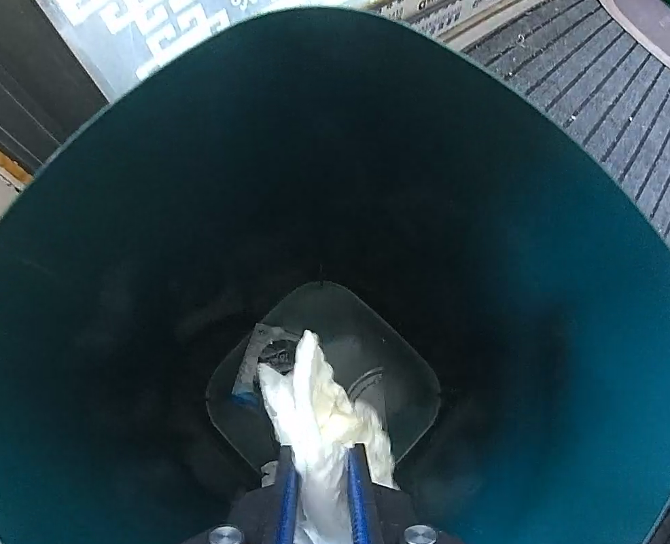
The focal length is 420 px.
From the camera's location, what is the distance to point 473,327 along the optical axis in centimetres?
26.1

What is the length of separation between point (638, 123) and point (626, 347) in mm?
556

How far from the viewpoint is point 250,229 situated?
0.258m

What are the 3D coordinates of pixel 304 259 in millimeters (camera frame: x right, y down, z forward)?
(-25, -10, 350)

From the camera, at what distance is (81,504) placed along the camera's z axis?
12.9 cm

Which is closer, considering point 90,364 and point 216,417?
point 90,364

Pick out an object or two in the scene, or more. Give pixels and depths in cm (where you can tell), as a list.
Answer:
- teal bin (66,271): 14.7 cm
- crumpled white tissue (324,427)

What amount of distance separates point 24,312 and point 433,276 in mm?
225

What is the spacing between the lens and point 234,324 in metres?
0.355

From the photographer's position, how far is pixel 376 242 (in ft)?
0.923

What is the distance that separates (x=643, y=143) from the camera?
470 millimetres

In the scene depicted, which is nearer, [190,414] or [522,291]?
[522,291]

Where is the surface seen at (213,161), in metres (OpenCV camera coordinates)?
(-0.055, -0.052, 0.183)

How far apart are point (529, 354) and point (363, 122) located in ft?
0.483

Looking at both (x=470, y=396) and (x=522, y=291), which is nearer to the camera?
(x=522, y=291)

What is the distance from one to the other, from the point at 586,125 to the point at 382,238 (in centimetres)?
41.5

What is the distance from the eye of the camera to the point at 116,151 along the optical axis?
13.6cm

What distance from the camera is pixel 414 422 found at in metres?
0.352
